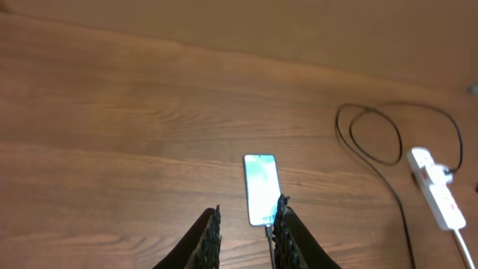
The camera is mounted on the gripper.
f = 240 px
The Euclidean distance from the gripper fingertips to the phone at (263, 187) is 448mm.
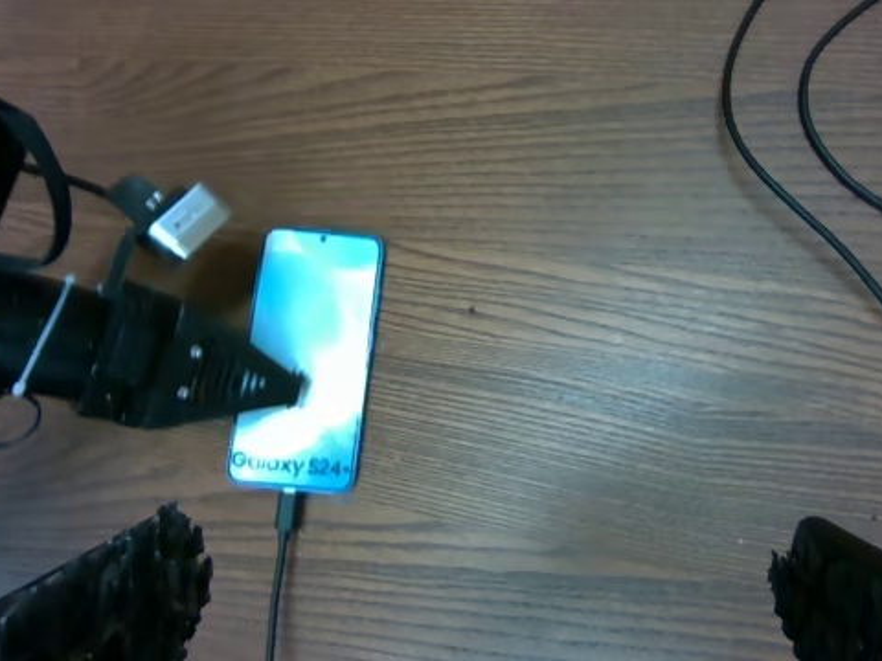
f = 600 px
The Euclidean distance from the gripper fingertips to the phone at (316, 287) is 308mm.
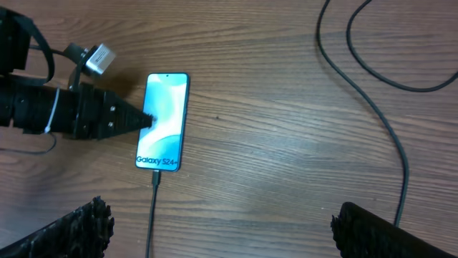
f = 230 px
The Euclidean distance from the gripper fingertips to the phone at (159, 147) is 289mm.
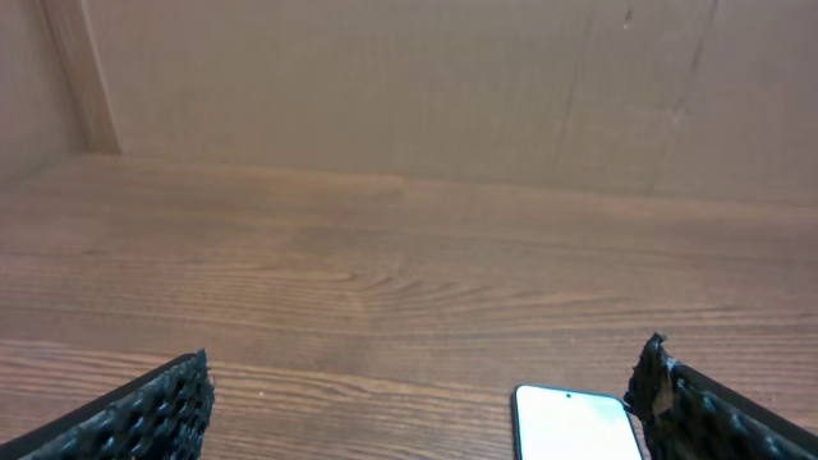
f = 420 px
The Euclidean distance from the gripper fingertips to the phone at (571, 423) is 227mm.
